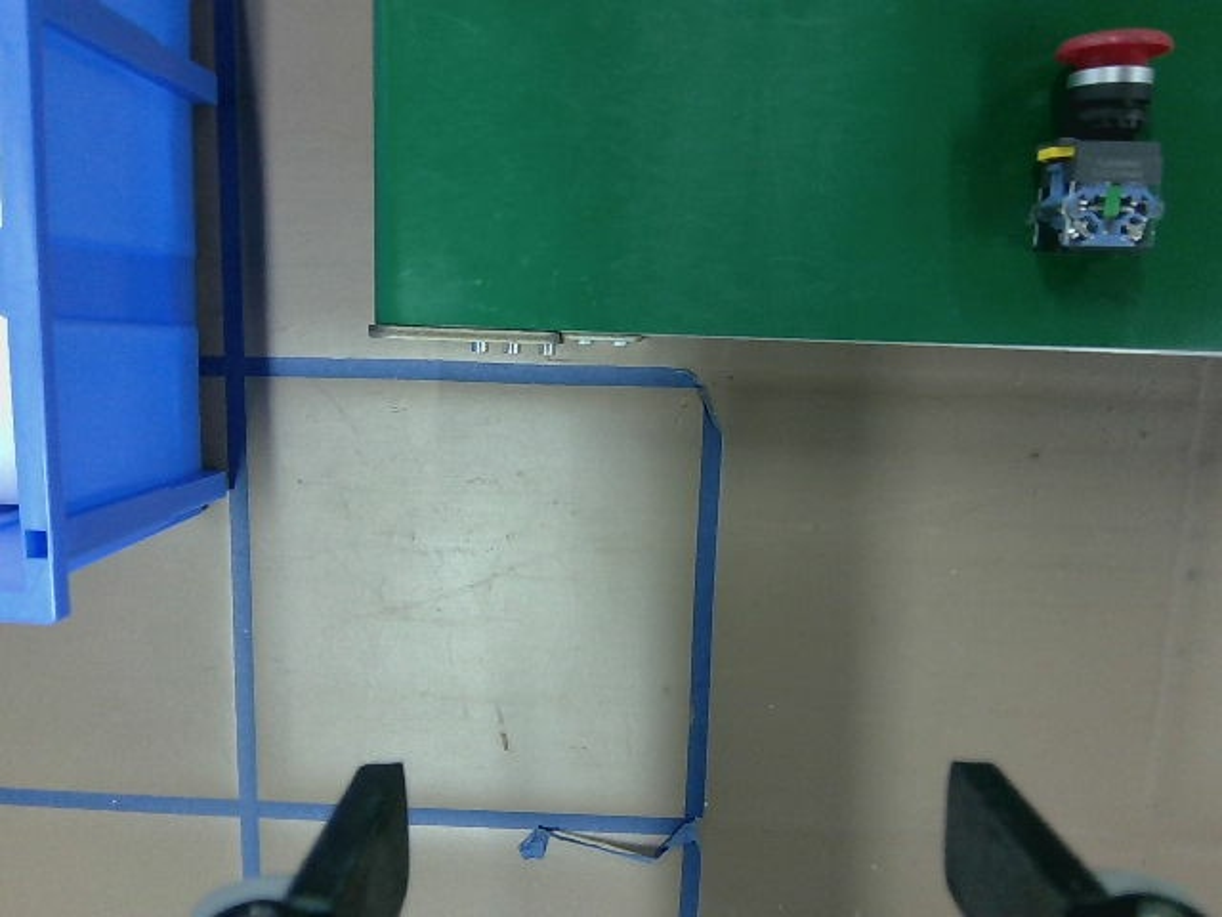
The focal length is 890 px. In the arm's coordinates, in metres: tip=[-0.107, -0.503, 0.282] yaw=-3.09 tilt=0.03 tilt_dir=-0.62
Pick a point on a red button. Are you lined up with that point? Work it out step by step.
Red button: pixel (1117, 46)
Going straight down, the gripper lands at: (656, 519)
Gap right in the image: about 0.169 m
Gap up in the image: about 0.188 m
Image right, in the arm's axes = (cos(yaw), sin(yaw)) = (cos(-3.09), sin(-3.09)) = (-0.999, -0.052)
Image up, in the arm's axes = (-sin(yaw), cos(yaw)) = (0.052, -0.999)
Move = gap right * image right + gap up * image up = 0.169 * (-0.999, -0.052) + 0.188 * (0.052, -0.999) = (-0.159, -0.197) m
Goal = tip + move = (-0.107, -0.503) + (-0.159, -0.197) = (-0.266, -0.700) m
Length of the move = sqrt((-0.159)^2 + (-0.197)^2) = 0.253 m
Lined up (within 0.02 m)? 0.253 >= 0.02, so no
